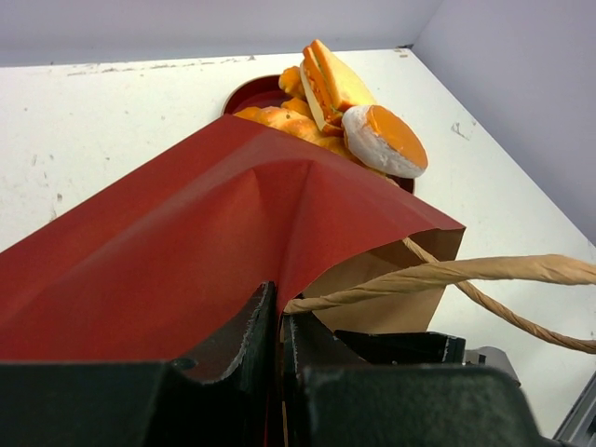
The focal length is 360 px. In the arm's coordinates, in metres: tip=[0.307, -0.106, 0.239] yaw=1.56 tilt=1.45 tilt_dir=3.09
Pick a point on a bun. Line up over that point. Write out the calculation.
Bun: at (379, 139)
Going straight down, the gripper lands at: (283, 286)
Offset right in the image ≈ 0.128 m
Offset up in the image ≈ 0.229 m
Image right, in the arm's axes = (cos(yaw), sin(yaw)) = (cos(1.56), sin(1.56)) = (0.011, 1.000)
Image up, in the arm's axes = (-sin(yaw), cos(yaw)) = (-1.000, 0.011)
Move = offset right * image right + offset up * image up = 0.128 * (0.011, 1.000) + 0.229 * (-1.000, 0.011) = (-0.228, 0.131) m
Target = tip + move = (0.307, -0.106) + (-0.228, 0.131) = (0.079, 0.025) m
Distance to move = sqrt((-0.228)^2 + 0.131^2) = 0.263 m
Lined up already (within 0.02 m)? 0.263 >= 0.02, so no
